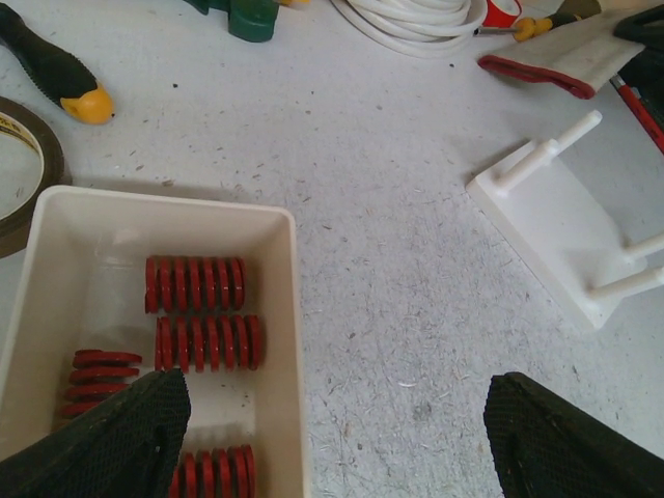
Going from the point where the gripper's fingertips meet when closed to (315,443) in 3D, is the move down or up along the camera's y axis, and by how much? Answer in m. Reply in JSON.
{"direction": "down", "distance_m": 0.075}

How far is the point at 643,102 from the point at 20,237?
68.6 cm

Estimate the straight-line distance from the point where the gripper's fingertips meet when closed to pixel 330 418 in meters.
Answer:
0.159

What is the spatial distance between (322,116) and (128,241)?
0.190m

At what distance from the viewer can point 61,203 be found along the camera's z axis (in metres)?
0.171

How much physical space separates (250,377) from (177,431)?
14.3 centimetres

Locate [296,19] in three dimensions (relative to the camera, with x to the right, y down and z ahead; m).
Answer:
(-0.039, -0.217, 0.371)

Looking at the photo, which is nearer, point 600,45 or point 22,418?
point 22,418

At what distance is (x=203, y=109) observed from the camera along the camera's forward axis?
0.296 metres

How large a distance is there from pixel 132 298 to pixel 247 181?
10.9 centimetres

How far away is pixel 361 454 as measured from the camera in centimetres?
23.8

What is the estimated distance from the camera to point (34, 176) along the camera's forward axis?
9.25 inches

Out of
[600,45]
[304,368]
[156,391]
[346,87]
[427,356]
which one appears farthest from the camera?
[600,45]

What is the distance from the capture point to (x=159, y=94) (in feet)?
0.944

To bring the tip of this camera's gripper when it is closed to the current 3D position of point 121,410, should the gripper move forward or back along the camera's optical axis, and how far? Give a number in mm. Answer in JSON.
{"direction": "back", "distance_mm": 26}

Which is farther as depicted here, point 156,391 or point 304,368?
point 304,368

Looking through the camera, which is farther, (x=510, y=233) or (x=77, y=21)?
(x=510, y=233)

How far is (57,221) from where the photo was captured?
17.4 cm

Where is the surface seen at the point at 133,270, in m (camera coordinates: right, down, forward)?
(-0.119, 0.009, 0.232)

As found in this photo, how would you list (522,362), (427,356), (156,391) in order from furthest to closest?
(522,362) → (427,356) → (156,391)

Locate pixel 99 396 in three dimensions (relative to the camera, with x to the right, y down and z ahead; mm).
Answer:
(-107, 64, 179)

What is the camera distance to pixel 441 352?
11.14 inches

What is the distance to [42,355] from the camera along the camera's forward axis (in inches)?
6.43

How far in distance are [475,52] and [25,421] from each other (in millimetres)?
497

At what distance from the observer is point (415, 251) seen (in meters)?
0.310

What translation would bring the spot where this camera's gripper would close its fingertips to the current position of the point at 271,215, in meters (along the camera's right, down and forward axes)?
(-0.034, -0.053, 0.106)

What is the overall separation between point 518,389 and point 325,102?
30.8 centimetres
